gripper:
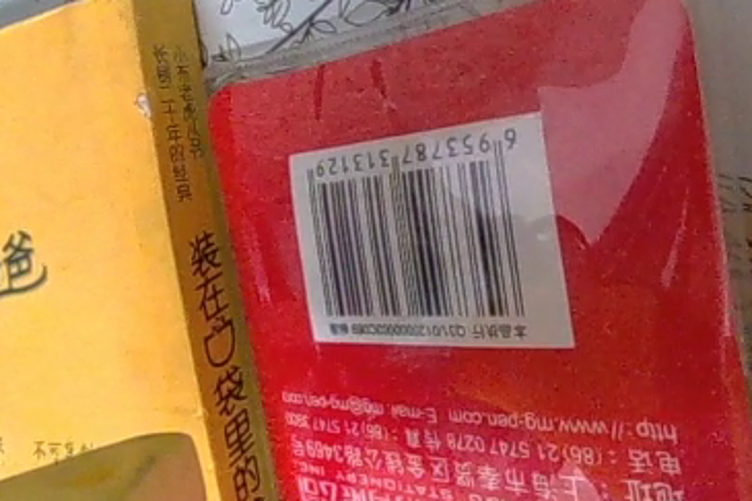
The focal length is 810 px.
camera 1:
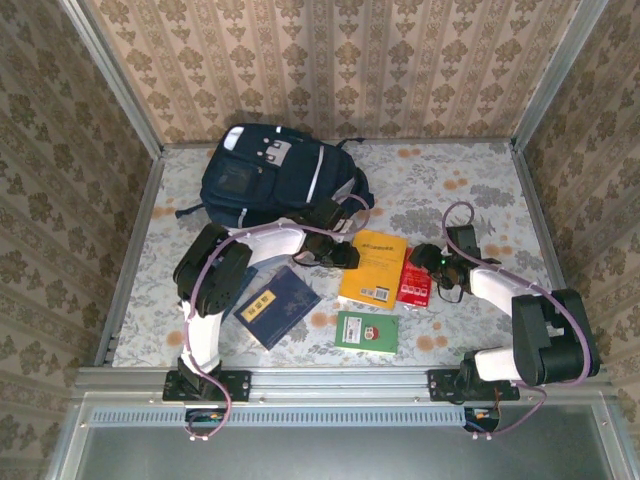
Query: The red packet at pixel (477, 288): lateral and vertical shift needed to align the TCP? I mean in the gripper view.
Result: The offset is 0.1 cm right and 1.9 cm up.
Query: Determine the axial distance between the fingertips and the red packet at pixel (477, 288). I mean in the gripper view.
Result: 0.9 cm along the approach axis.
